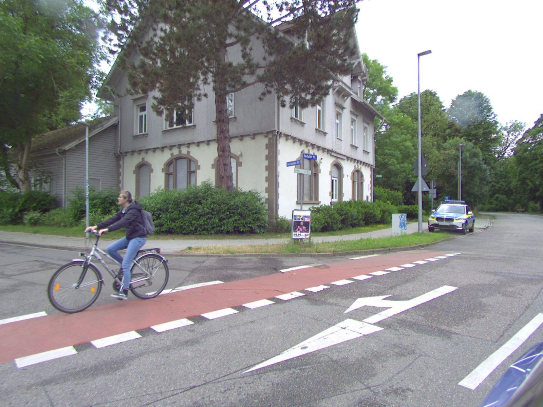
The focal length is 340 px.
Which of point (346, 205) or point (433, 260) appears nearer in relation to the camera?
point (433, 260)

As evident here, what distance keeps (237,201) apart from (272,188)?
3230 millimetres

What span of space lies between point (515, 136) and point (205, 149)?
217ft

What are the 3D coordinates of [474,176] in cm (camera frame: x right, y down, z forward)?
(2871, -370, 4972)

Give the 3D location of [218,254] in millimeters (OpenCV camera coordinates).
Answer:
(-1566, 1443, 9791)

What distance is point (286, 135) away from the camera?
17.2 meters

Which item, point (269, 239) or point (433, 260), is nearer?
point (433, 260)

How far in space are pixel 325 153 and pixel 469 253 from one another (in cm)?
1187

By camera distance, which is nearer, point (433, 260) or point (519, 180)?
point (433, 260)

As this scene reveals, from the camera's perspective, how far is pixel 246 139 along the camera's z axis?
56.3ft

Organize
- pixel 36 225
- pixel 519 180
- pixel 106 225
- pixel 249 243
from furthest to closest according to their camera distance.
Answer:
pixel 519 180 → pixel 36 225 → pixel 249 243 → pixel 106 225

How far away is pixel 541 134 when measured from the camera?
246 feet

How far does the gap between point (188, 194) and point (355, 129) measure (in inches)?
668

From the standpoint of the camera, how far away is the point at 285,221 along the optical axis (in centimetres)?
1526

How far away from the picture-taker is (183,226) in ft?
43.4

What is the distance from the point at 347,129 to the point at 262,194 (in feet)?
35.3

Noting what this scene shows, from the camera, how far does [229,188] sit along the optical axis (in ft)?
48.5

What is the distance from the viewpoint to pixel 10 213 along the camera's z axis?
59.0ft

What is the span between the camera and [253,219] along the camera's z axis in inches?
546

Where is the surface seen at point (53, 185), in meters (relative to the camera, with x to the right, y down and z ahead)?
(-14.29, -1.16, 21.21)

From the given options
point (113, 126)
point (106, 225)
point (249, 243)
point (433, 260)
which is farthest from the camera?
point (113, 126)

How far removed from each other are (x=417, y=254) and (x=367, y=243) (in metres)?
1.87

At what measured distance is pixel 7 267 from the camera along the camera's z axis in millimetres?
7923
